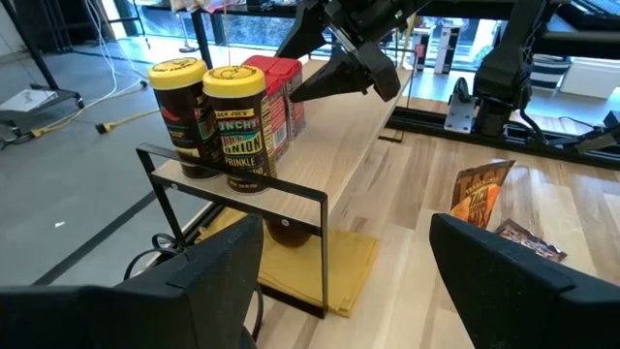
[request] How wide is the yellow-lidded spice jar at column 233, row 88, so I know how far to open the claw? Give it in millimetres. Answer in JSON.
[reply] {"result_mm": 44}
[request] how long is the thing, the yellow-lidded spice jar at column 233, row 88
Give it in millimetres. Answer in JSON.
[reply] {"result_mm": 90}
